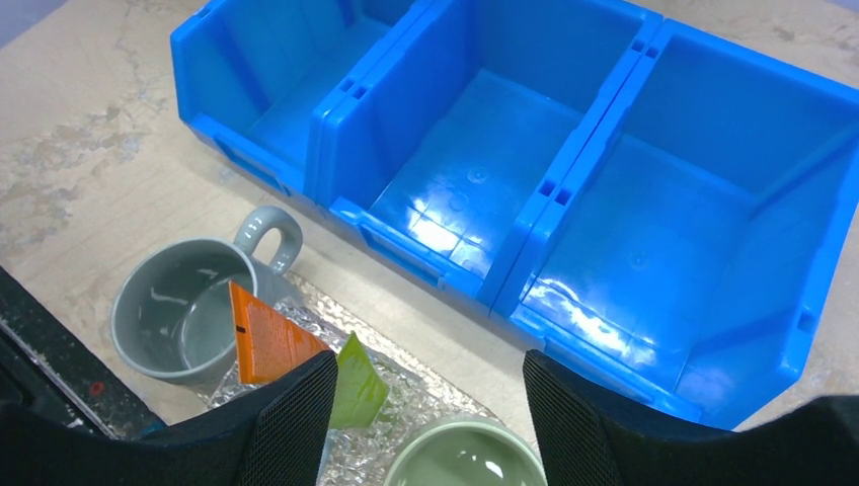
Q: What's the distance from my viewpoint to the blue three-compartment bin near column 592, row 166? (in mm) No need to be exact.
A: Around 266 mm
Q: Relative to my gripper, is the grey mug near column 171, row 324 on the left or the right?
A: Left
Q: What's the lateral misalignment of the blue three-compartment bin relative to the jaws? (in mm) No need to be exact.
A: Right 98 mm
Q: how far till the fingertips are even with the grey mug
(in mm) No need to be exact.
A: Around 120 mm
